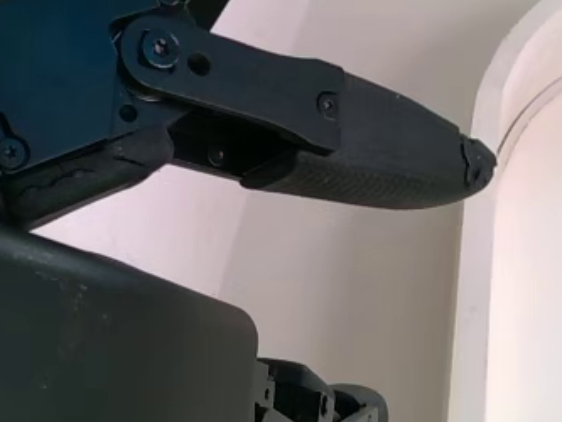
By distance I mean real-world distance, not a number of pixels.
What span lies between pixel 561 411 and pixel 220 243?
1.530 feet

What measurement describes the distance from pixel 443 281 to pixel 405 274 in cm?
5.0

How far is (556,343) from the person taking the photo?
91.6 centimetres

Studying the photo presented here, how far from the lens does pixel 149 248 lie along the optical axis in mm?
597

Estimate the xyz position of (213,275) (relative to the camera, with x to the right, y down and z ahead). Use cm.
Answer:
(-8.2, 7.6, 80.0)

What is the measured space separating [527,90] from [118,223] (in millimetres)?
737

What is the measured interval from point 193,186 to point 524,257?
521 mm

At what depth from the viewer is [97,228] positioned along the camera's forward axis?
19.36 inches

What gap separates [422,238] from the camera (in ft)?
3.28

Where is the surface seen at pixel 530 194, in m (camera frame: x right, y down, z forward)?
(0.362, -0.026, 1.017)

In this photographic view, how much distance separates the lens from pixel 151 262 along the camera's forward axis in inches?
23.86

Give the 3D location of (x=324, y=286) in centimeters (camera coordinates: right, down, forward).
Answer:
(6.0, 10.6, 98.8)

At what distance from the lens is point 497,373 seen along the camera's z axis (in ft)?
3.01

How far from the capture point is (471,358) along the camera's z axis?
30.10 inches

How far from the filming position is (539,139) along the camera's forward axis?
3.459ft

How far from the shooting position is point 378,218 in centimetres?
101.9

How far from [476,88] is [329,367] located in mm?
505
